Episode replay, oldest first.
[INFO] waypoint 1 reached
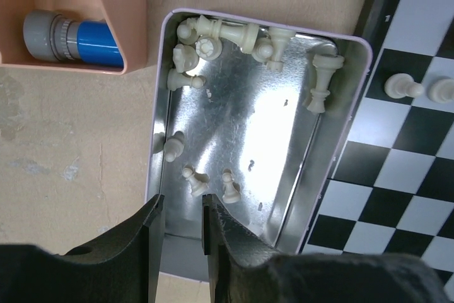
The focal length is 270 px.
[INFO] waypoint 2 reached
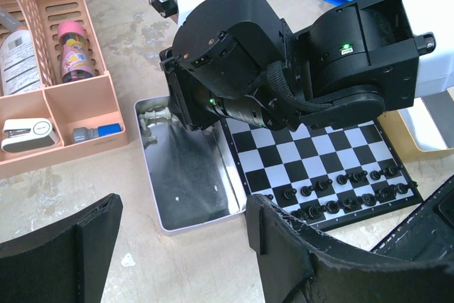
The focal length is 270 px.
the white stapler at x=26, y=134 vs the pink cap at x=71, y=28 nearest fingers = white stapler
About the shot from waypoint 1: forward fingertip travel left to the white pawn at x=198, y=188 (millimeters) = 47
